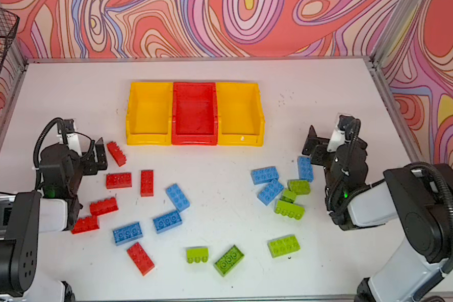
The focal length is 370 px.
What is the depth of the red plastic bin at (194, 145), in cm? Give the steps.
True size ≈ 12.0 cm
Endpoints: (172, 145), (217, 145)
Apparent size = 217 − 172 = 45 px
Distance from the camera = focal length × true size / apparent size = 370 × 12.0 / 45 = 98.7 cm
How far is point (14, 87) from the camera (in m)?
1.233
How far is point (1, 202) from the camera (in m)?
0.529
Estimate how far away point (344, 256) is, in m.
0.841
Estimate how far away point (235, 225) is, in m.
0.889
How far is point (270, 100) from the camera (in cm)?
115.6
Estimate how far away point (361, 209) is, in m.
0.688
